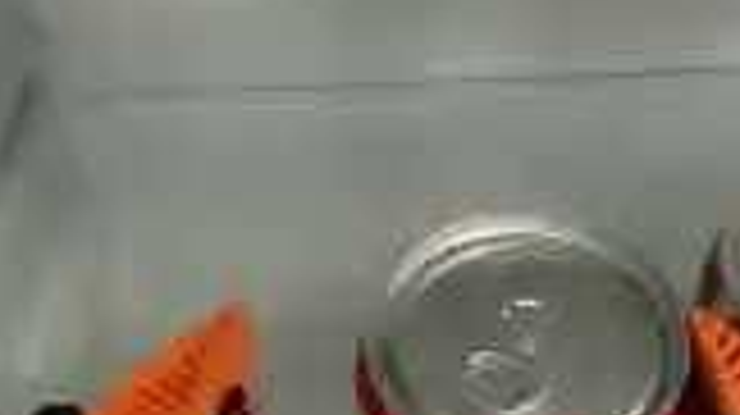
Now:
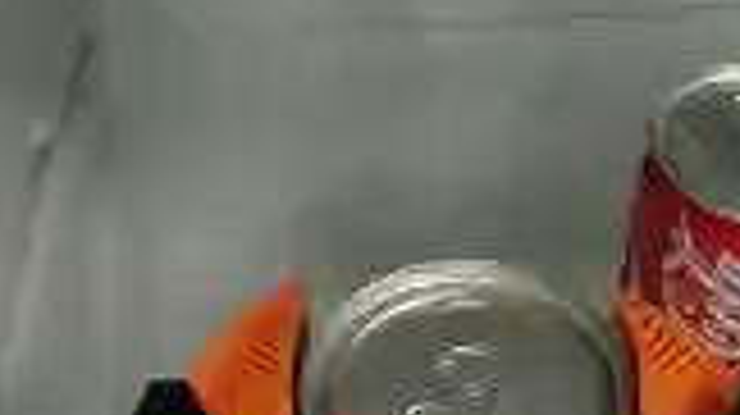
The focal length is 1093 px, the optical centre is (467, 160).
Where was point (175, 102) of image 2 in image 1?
[139, 167]
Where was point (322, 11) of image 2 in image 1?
[309, 66]
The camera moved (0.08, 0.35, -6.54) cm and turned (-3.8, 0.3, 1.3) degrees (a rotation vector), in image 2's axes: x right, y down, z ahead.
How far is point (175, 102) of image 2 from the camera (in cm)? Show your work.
Same point in image 1: (139, 167)
Lens distortion: small
Without the rotation = (139, 167) rotated by (3.8, -0.3, -1.3) degrees = (132, 102)
Shift in x = 132 - 175 = -43 px
Pixels from centre = 132 - 467 = -335 px
Depth = (focal length × move right - pixels from centre × move ahead) / shift = (1093 × 0.08 - (-335) × (-6.54)) / (-43) = (87.44 - 2190.9) / (-43) = -2103.46 / (-43) = 48.9 cm
